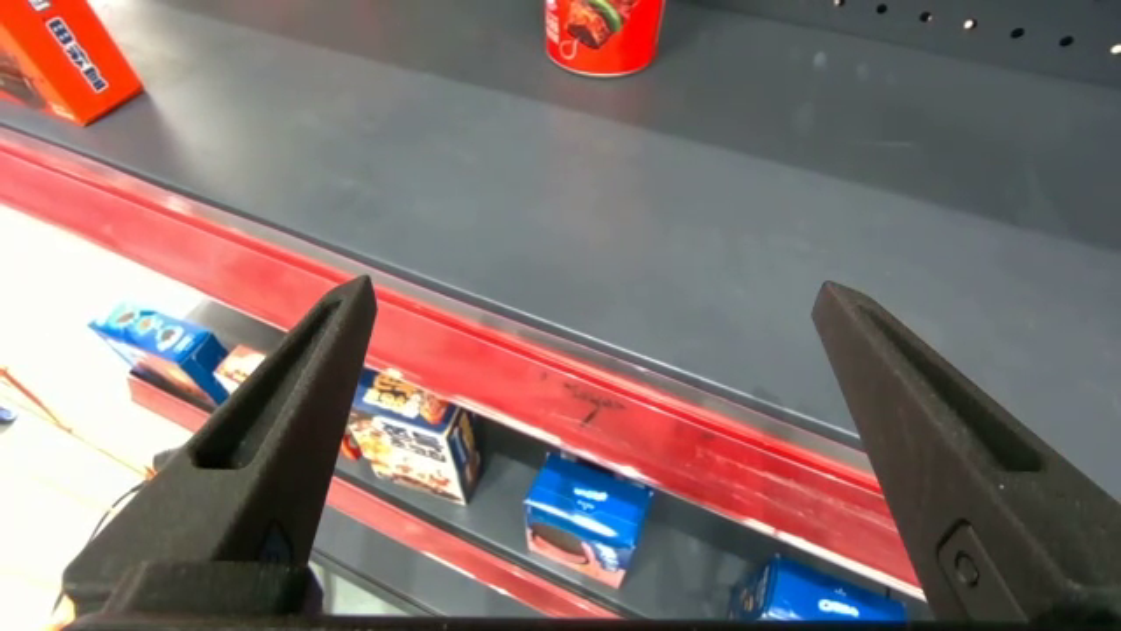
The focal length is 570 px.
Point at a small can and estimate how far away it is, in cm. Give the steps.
Position in the image: (601, 32)
Edges: (547, 38), (657, 38)
Apparent size = 657 − 547 = 110 px
Actual size ≈ 6.0 cm
Depth = focal length × actual size / apparent size = 570 × 6.0 / 110 = 31.1 cm
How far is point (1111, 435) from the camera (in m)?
0.188
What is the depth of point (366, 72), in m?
0.316
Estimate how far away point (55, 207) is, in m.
0.291
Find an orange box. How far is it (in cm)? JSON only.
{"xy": [67, 76], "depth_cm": 26.6}
